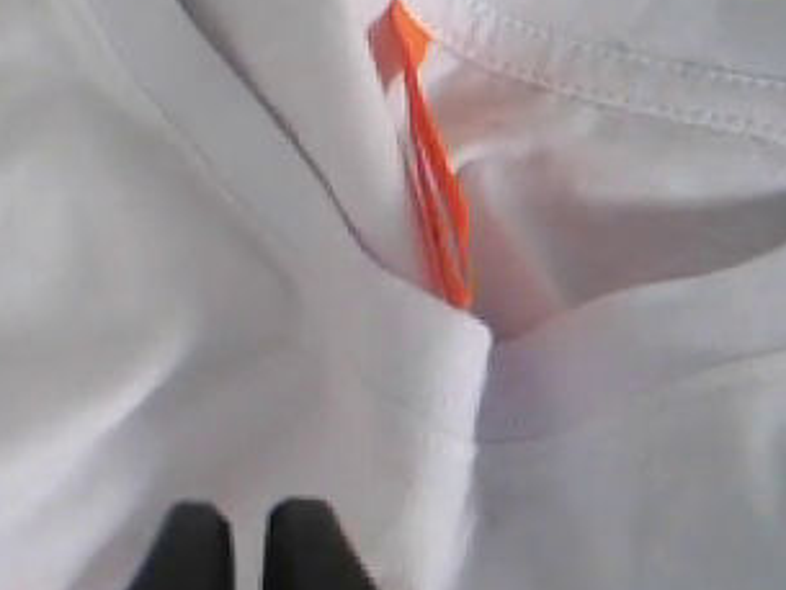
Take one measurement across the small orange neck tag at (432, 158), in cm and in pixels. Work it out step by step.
Real span ≈ 5.4 cm
Edges: (401, 2), (462, 308)
Span in the image = √((462 − 401)² + (308 − 2)²) = 312 px
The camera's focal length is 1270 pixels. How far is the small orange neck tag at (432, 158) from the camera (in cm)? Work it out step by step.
Depth = focal length × real span / span in the image = 1270 × 5.4 / 312 = 22.0 cm
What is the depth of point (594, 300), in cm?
20.9
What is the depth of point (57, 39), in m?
0.236
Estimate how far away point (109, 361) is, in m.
0.231
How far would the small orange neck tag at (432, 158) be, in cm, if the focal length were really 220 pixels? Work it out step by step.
Depth = focal length × real span / span in the image = 220 × 5.4 / 312 = 3.8 cm
